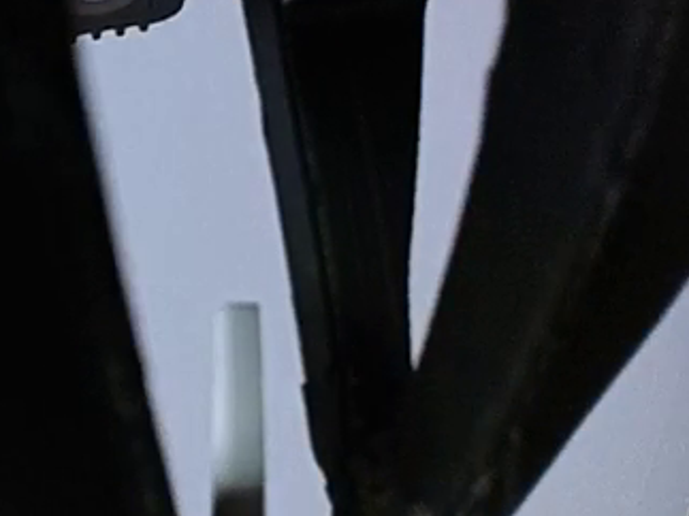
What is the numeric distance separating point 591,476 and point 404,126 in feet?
1.830

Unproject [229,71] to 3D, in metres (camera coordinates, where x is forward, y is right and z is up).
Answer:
(0.575, -0.091, 0.151)

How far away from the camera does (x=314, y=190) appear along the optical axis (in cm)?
7.6

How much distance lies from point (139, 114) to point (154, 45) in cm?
6.0

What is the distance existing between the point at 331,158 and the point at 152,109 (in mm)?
538

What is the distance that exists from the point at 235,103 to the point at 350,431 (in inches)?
20.66

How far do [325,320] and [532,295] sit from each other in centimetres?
3.4

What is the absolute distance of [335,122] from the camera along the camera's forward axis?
0.248 feet

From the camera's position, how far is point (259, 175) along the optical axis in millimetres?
575

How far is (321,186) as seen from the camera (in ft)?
0.250

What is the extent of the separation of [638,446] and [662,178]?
23.09 inches

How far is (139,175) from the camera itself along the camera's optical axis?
58.0 centimetres

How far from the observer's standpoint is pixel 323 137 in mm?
76

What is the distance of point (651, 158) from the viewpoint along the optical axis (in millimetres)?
41

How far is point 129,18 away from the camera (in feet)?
0.449

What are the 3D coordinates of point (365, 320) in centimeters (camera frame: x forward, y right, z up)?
(7.8, 0.2, -0.7)

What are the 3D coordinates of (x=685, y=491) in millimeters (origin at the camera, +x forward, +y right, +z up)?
(556, 293, -194)

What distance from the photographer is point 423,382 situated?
62 millimetres
